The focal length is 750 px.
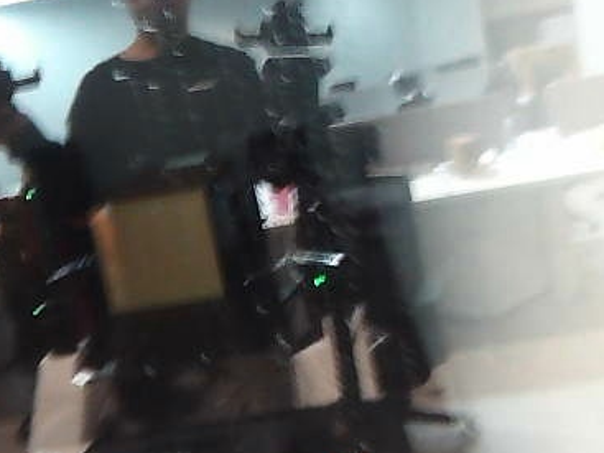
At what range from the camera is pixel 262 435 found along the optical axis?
1.35 metres

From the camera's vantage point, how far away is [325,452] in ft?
4.20

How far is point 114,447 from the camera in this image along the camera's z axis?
1.41m

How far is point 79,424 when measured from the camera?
152.5 centimetres

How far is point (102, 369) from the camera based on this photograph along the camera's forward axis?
5.199 ft
